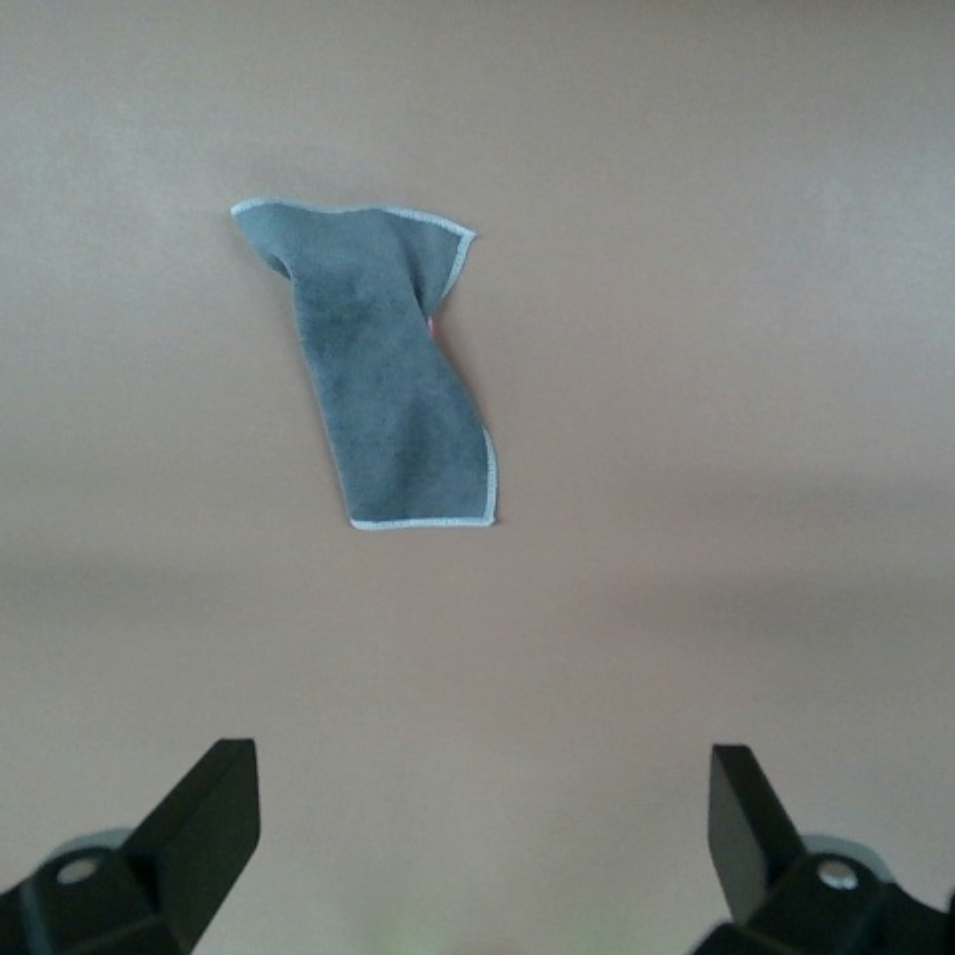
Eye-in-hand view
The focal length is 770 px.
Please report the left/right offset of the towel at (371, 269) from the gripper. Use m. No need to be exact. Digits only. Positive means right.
-0.10
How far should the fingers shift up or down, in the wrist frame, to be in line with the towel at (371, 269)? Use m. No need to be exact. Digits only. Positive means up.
0.16
